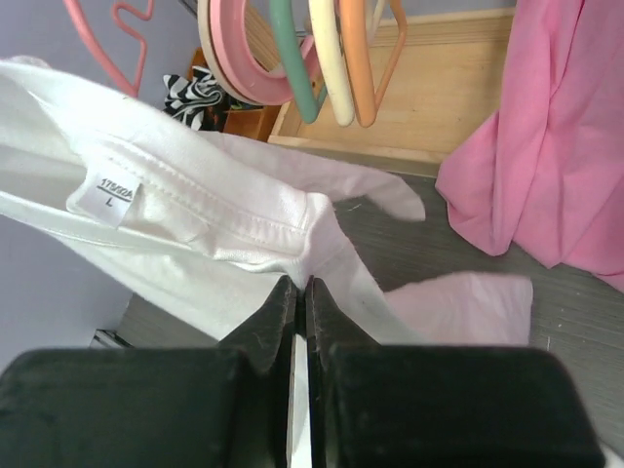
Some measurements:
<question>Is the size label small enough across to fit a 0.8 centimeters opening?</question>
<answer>no</answer>
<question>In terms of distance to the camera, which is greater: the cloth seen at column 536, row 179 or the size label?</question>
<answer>the cloth</answer>
